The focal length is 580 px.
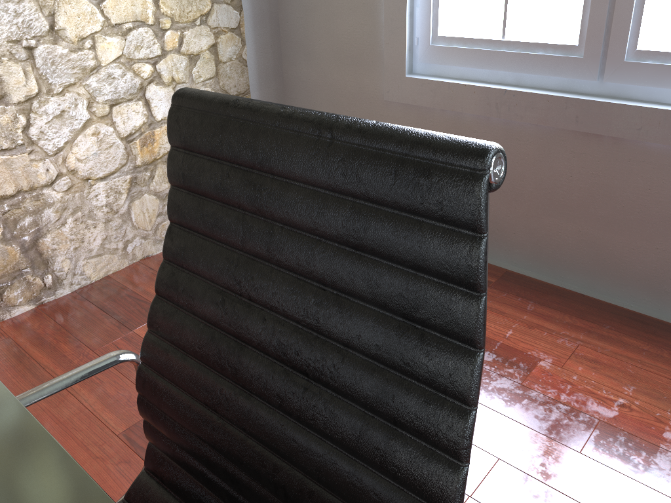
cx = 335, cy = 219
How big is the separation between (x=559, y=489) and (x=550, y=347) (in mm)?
550

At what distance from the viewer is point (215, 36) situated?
246 centimetres

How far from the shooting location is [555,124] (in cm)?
201

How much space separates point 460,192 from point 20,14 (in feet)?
6.27

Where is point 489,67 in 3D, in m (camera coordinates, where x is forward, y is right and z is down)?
(2.19, 0.58, -0.57)

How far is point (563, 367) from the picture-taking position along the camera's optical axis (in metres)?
1.75

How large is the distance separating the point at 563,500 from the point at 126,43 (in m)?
2.03

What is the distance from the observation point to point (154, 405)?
2.62ft

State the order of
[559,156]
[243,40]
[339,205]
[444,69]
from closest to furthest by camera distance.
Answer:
[339,205]
[559,156]
[444,69]
[243,40]

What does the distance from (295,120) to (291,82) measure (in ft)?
7.60

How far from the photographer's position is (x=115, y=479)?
143cm

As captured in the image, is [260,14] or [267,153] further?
[260,14]

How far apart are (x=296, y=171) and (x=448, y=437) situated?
11.3 inches

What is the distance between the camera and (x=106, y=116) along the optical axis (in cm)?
219

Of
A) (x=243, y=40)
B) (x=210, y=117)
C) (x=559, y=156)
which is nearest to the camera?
(x=210, y=117)

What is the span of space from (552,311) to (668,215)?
1.58 feet

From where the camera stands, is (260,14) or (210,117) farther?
(260,14)

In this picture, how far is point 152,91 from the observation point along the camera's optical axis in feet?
7.52

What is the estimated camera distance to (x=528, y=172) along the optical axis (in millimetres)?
2153

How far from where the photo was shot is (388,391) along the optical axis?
549mm

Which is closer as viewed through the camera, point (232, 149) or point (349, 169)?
point (349, 169)

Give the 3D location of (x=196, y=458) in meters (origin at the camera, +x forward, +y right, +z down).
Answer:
(0.76, -0.18, 0.31)

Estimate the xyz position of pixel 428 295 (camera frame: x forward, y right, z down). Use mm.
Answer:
(512, 82, 68)
